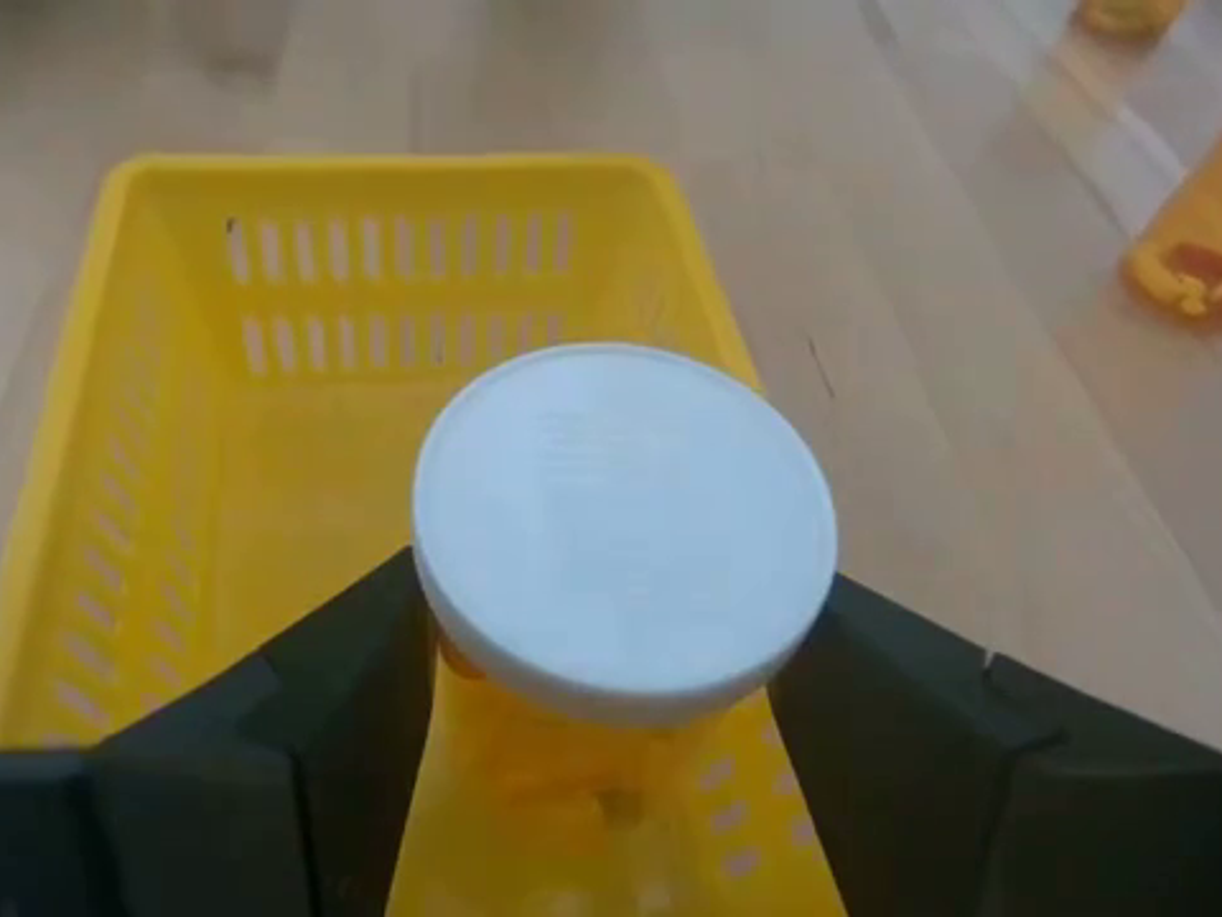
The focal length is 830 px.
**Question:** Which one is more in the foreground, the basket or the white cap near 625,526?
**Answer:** the white cap

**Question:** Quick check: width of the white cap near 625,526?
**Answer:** 0.042 m

